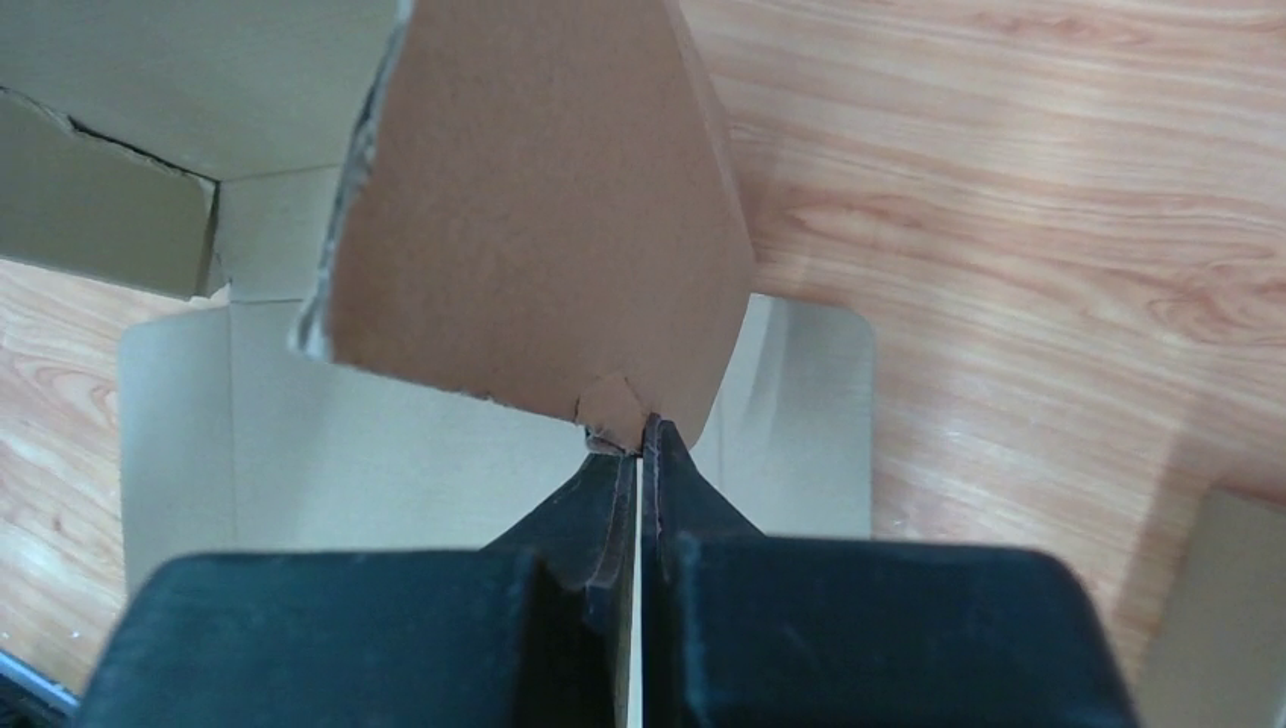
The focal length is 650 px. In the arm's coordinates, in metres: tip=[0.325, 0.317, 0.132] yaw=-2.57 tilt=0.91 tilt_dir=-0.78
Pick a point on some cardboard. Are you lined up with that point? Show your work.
Cardboard: pixel (1212, 683)
Spot straight below the gripper: (706, 405)
Offset right in the image: about 0.155 m
Offset up in the image: about -0.079 m
Image right, in the arm's axes = (cos(yaw), sin(yaw)) = (cos(-2.57), sin(-2.57)) = (-0.841, -0.541)
Image up, in the arm's axes = (-sin(yaw), cos(yaw)) = (0.541, -0.841)
Move = offset right * image right + offset up * image up = 0.155 * (-0.841, -0.541) + (-0.079) * (0.541, -0.841) = (-0.173, -0.017) m
New position = tip + move = (0.325, 0.317) + (-0.173, -0.017) = (0.152, 0.300) m
Length of the move = sqrt((-0.173)^2 + (-0.017)^2) = 0.174 m
Lined up (within 0.02 m)? 0.174 >= 0.02, so no
